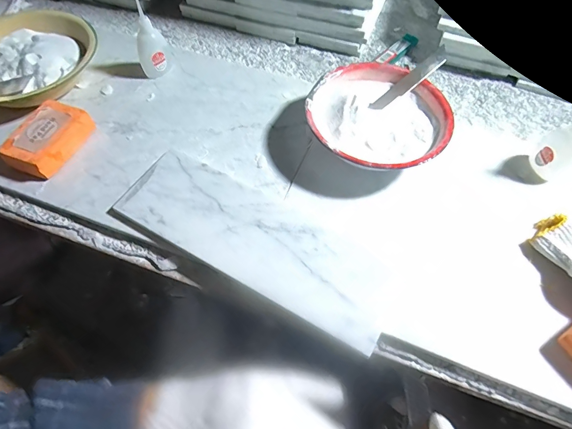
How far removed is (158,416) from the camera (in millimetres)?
270

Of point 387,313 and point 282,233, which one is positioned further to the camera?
point 282,233

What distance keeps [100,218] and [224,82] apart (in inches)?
9.93

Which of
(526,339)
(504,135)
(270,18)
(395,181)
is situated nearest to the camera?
(526,339)

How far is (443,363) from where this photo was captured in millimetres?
347

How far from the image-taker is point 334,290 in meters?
0.362

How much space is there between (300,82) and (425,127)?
197mm

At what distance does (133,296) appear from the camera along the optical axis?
45.90 inches

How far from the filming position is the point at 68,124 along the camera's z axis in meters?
0.442

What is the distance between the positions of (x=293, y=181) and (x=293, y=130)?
0.263ft

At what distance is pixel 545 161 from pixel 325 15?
1.176 feet

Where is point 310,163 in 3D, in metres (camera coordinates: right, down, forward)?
(0.030, -0.062, 0.450)

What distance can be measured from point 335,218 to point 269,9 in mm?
370

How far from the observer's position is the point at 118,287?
1.164m

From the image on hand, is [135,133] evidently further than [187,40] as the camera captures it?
No

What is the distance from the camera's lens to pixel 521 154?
1.532ft

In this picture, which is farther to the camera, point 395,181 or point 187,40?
point 187,40

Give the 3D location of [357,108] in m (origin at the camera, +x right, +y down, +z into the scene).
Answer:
(0.082, -0.123, 0.433)

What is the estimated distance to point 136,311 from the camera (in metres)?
1.164

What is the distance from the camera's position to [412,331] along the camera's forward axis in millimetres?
348

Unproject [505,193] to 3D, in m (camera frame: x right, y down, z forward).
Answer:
(0.255, -0.024, 0.434)

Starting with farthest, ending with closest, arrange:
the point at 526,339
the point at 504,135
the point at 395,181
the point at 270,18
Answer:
1. the point at 270,18
2. the point at 504,135
3. the point at 395,181
4. the point at 526,339

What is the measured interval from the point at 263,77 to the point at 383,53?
187 mm
